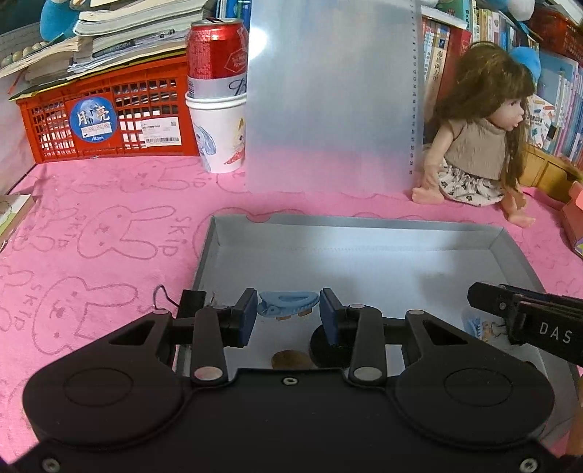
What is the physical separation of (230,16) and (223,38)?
8.9 centimetres

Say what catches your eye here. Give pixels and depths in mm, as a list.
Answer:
- shallow silver tray (349, 222): 224 mm
- orange crate (102, 116): 314 mm
- paper cup (218, 134): 284 mm
- pink rabbit-print towel (109, 236): 229 mm
- red can (217, 51): 216 mm
- blue hair clip (288, 302): 155 mm

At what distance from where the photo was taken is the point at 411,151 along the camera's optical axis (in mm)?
314

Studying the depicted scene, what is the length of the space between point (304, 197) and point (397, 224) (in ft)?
0.372

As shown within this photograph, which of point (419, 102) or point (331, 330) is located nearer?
point (331, 330)

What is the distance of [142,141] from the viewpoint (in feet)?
1.129

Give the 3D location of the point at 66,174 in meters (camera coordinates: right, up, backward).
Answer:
(-0.347, 0.086, -0.311)

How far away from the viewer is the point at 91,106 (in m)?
0.298

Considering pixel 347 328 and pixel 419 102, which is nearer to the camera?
pixel 347 328

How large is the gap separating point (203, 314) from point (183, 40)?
301mm

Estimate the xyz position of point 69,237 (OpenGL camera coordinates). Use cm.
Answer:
(-23.7, -0.9, -22.1)

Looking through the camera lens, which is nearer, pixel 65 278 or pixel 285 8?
pixel 65 278

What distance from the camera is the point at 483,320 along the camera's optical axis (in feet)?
0.599

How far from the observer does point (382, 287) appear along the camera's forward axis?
205 millimetres

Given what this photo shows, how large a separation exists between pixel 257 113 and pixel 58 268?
26.5cm

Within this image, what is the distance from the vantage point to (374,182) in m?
0.321

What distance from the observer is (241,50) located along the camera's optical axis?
0.764ft

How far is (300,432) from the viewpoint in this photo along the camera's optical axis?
0.042m
